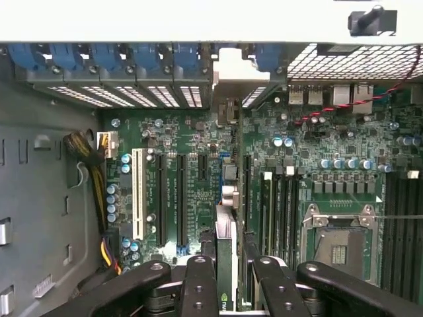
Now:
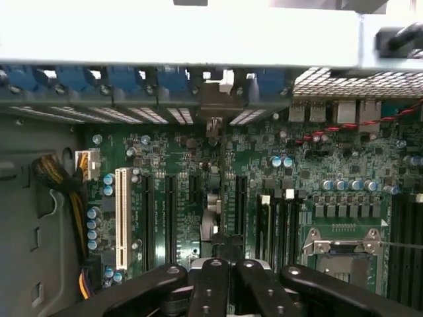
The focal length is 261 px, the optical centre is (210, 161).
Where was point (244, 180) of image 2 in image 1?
[248, 159]
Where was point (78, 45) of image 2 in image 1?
[117, 27]
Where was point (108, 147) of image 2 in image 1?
[125, 130]
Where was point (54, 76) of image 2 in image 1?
[88, 58]
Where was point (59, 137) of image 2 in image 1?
[83, 119]
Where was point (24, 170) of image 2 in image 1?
[56, 144]
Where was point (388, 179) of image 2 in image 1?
[382, 159]
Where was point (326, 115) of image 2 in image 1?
[323, 99]
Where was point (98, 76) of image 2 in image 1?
[124, 58]
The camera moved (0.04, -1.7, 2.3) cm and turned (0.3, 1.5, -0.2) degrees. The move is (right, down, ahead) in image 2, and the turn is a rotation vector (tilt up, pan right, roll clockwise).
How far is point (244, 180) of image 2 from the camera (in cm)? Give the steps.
Match in image 1: (248, 159)
Lens distortion: small
Without the rotation = (248, 159) rotated by (-0.3, -1.5, 0.2) degrees = (241, 160)
Shift in y = 160 - 180 = -20 px
Pixels from centre = 160 - 161 = -1 px
Depth = (focal length * move down - pixels from centre * move ahead) / shift = (261 * (-1.7) - (-1) * 2.3) / (-20) = (-443.7 - (-2.3)) / (-20) = -441.4 / (-20) = 22.1 cm
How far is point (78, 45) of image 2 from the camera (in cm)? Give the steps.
Match in image 1: (117, 27)
Lens distortion: small
Without the rotation = (117, 27) rotated by (-0.3, -1.5, 0.2) degrees = (110, 27)
Shift in x = 110 - 78 = 32 px
Pixels from centre = 110 - 210 = -100 px
Depth = (focal length * move right - pixels from centre * move ahead) / shift = (261 * 0.04 - (-100) * 2.3) / 32 = (10.44 - (-230)) / 32 = 240.44 / 32 = 7.5 cm
